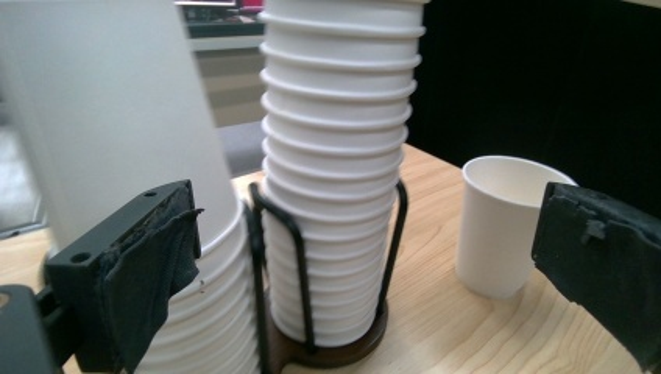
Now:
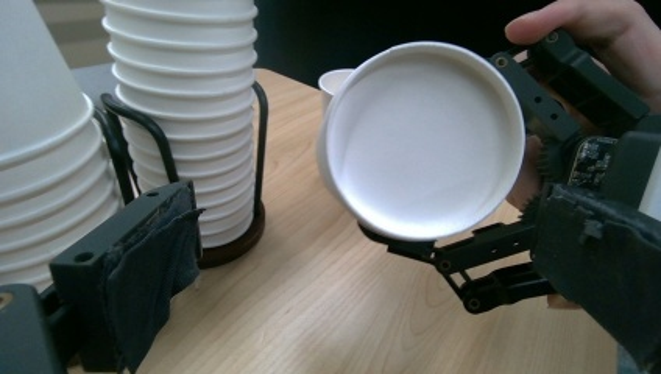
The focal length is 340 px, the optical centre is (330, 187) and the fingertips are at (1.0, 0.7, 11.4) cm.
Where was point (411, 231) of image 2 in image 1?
out of view
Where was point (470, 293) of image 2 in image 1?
out of view
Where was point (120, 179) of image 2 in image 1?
[255, 274]
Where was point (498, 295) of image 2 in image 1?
out of view
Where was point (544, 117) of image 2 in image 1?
out of view
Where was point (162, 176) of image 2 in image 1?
[293, 272]
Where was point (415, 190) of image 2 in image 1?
out of view
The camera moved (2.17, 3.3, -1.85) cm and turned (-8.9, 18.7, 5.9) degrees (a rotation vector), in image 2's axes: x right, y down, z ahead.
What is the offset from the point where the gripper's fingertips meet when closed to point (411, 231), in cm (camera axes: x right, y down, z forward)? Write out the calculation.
In image 1: out of view, so can't triangulate
Depth ≈ 11.9 cm
Right of the camera = (x - centre x) · depth / focal length = (411 - 330) · 11.9 / 340 = 2.8 cm
Down from the camera = (y - centre y) · depth / focal length = (231 - 187) · 11.9 / 340 = 1.5 cm
From the fingertips = (right, down, depth) - fingertips = (2.8, 1.5, 11.9) - (1.0, 0.7, 11.4) = (1.8, 0.8, 0.5) cm
Between the fingers? yes
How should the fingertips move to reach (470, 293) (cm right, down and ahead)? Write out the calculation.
In image 1: out of view, so can't triangulate
Depth ≈ 16.1 cm
Right of the camera = (x - centre x) · depth / focal length = (470 - 330) · 16.1 / 340 = 6.6 cm
Down from the camera = (y - centre y) · depth / focal length = (293 - 187) · 16.1 / 340 = 5.0 cm
From the fingertips = (right, down, depth) - fingertips = (6.6, 5.0, 16.1) - (1.0, 0.7, 11.4) = (5.6, 4.3, 4.7) cm
Between the fingers? no
